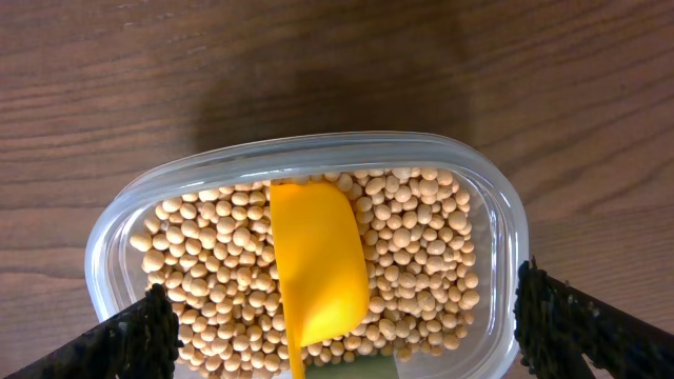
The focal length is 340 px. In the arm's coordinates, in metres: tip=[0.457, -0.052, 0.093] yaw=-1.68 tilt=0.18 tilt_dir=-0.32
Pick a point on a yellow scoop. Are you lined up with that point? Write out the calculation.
Yellow scoop: pixel (317, 240)
Spot straight below the gripper: (330, 259)
Offset right in the picture ≈ -0.005 m
Offset up in the picture ≈ 0.007 m
Picture right, in the arm's axes = (cos(yaw), sin(yaw)) = (cos(-1.68), sin(-1.68)) = (-0.109, -0.994)
Picture up, in the arm's axes = (-sin(yaw), cos(yaw)) = (0.994, -0.109)
Move = offset right × picture right + offset up × picture up = -0.005 × (-0.109, -0.994) + 0.007 × (0.994, -0.109) = (0.008, 0.004) m
Goal = tip + move = (0.457, -0.052) + (0.008, 0.004) = (0.465, -0.048) m
Length of the move = √(0.008² + 0.004²) = 0.009 m
Lined up (within 0.02 m)? 0.009 < 0.02, so yes
